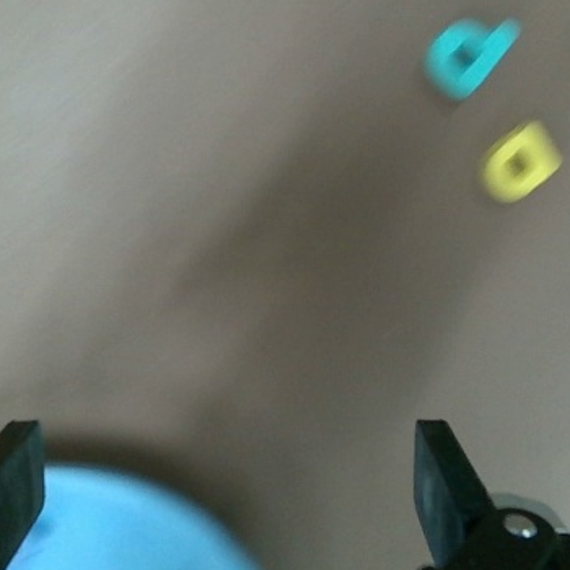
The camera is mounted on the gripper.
sideways offset the blue plate located at <70, 530> vs gripper
Give it in centimetres. Answer: 7.0 centimetres to the left
How far in the gripper's pointing direction does the blue plate located at <70, 530> lie beyond the fingertips? Give it in centimetres. Answer: about 8.2 centimetres
Figure out if the end effector must move up or down in its own image frame to point at the blue plate located at <70, 530>. Answer: down
